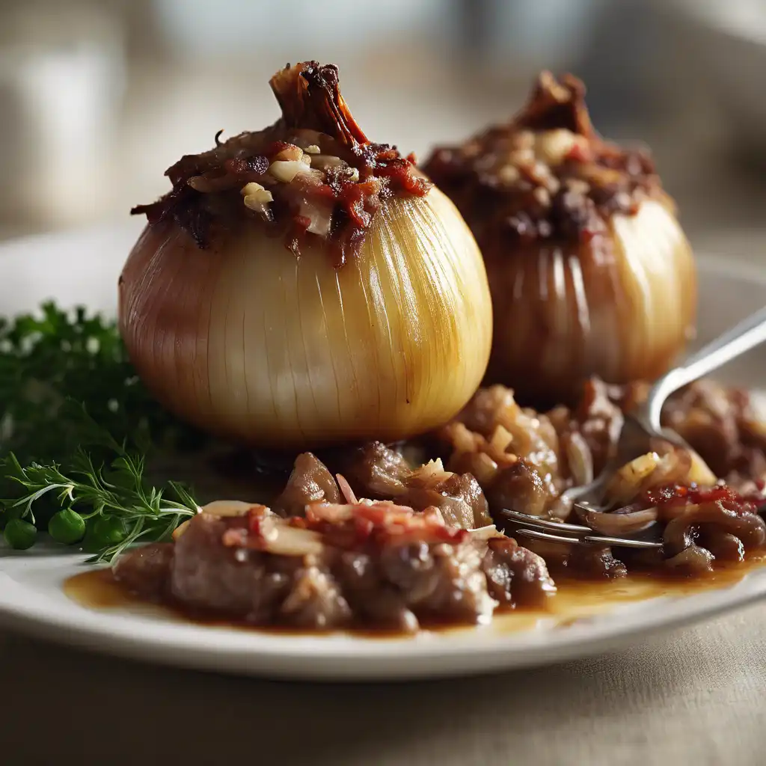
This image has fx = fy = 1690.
the browned meat chunk located at <341, 568> long side	83 mm
grip width for the roasted onion located at <313, 301>	83 mm
measured depth of the browned meat chunk located at <341, 568>	323 mm
true distance the roasted onion located at <313, 301> to the browned meat chunk located at <341, 568>	63 mm
